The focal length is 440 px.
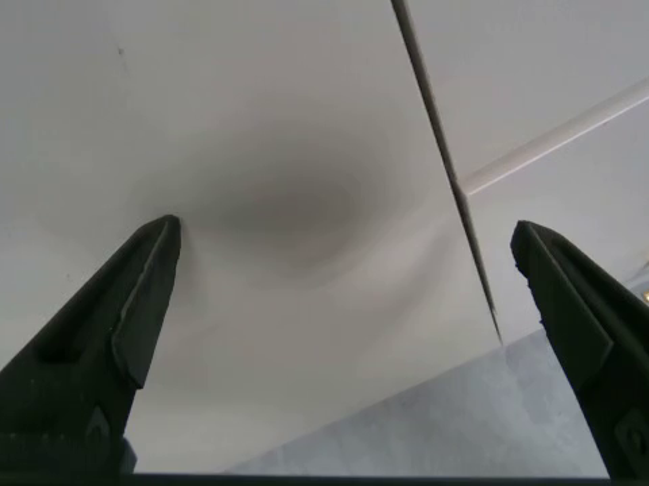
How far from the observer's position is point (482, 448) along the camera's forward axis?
58.8cm

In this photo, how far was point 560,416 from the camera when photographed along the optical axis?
566 millimetres

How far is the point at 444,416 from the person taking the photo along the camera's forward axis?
621mm

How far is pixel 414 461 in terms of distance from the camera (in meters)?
0.621

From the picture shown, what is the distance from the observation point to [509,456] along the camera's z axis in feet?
1.875

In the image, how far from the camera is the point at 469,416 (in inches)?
23.92

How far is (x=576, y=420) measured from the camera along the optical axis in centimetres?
55.9
